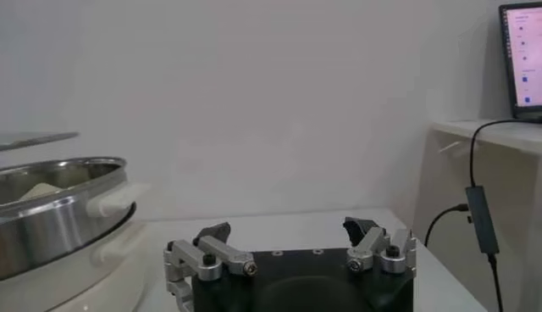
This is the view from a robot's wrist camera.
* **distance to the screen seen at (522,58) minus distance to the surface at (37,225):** 32.8 centimetres
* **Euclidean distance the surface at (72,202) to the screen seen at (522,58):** 91.5 centimetres
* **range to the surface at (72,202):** 33.3 centimetres
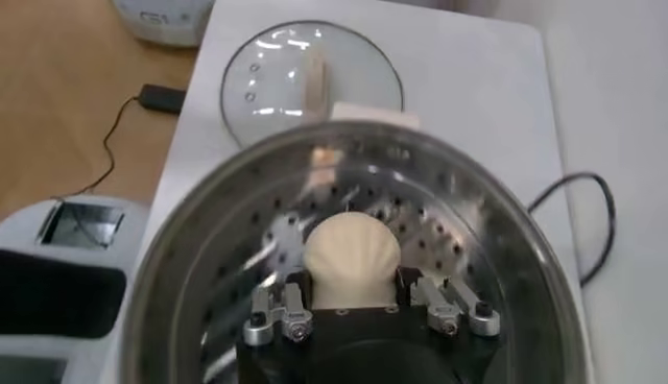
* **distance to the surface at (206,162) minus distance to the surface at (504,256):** 23.4 centimetres
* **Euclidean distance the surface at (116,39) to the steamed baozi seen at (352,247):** 166.8 centimetres
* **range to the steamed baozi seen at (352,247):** 22.6 centimetres
